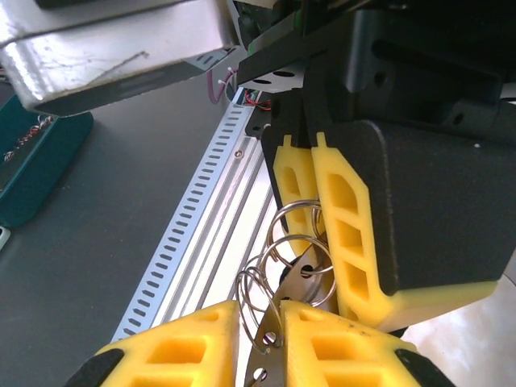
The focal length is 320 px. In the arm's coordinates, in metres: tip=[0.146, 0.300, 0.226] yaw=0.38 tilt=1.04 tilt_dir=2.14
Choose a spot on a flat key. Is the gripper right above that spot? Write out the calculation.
Flat key: pixel (297, 274)
Going straight down, the gripper lands at: (262, 318)
Gap right in the picture: about 0.012 m
Gap up in the picture: about 0.011 m
Picture right, in the arm's axes = (cos(yaw), sin(yaw)) = (cos(0.38), sin(0.38)) = (0.929, 0.371)
Picture up, in the arm's axes = (-sin(yaw), cos(yaw)) = (-0.371, 0.929)
Move = gap right * picture right + gap up * picture up = 0.012 * (0.929, 0.371) + 0.011 * (-0.371, 0.929) = (0.007, 0.015) m
Target = tip + move = (0.146, 0.300) + (0.007, 0.015) = (0.153, 0.315) m
Distance to move = sqrt(0.007^2 + 0.015^2) = 0.017 m
Lined up (within 0.02 m)? 0.017 < 0.02, so yes
